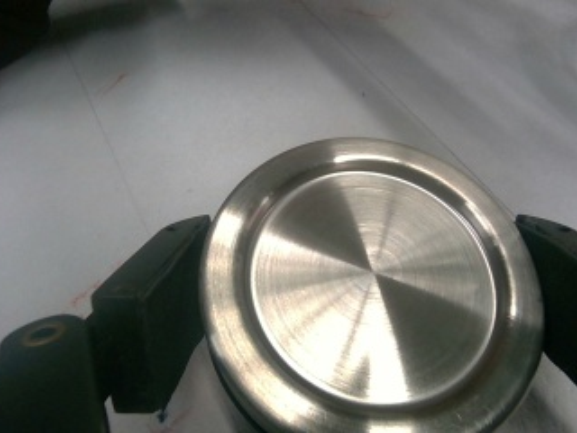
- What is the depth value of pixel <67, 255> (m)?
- 0.115 m.
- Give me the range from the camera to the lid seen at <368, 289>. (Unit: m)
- 0.072 m.
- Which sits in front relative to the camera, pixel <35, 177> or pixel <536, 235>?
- Pixel <536, 235>.
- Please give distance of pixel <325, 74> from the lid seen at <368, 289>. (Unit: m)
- 0.096 m.
